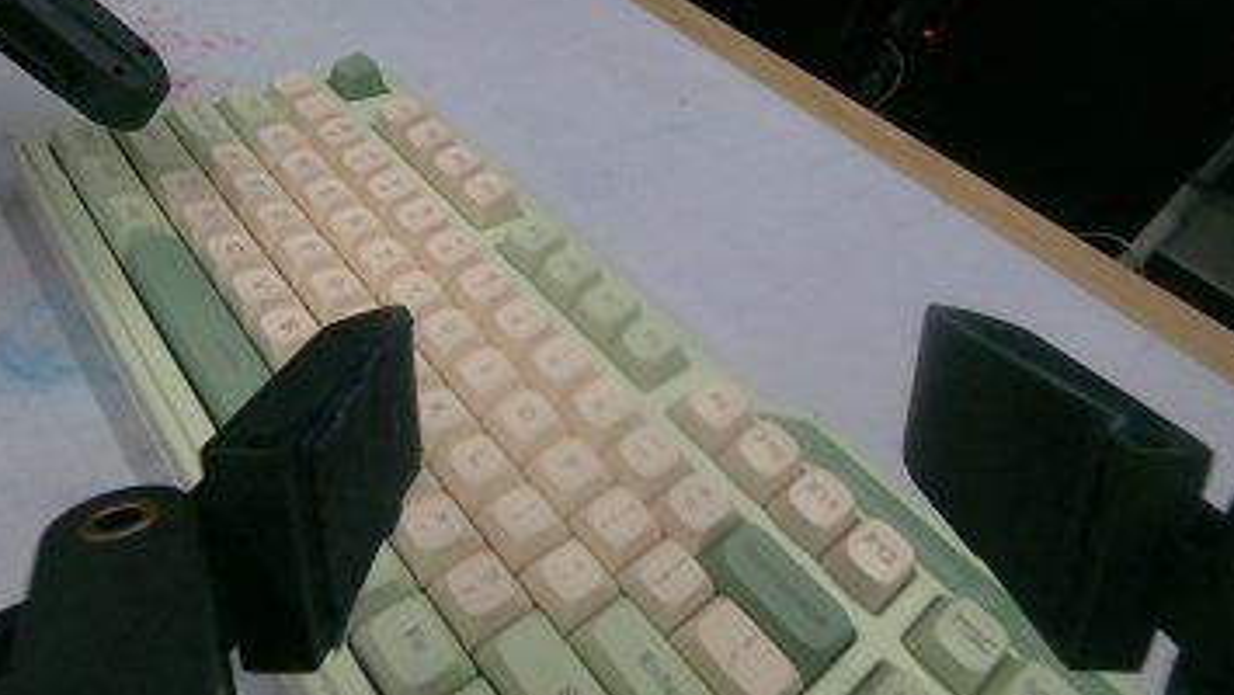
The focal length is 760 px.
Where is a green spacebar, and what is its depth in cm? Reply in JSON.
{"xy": [213, 349], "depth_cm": 20.1}
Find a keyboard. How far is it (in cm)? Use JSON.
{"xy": [662, 578], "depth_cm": 17.8}
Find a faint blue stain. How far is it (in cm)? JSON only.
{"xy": [39, 359], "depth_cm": 22.1}
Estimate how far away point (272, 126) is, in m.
0.276
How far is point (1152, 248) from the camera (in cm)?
140.4
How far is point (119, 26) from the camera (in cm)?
20.6
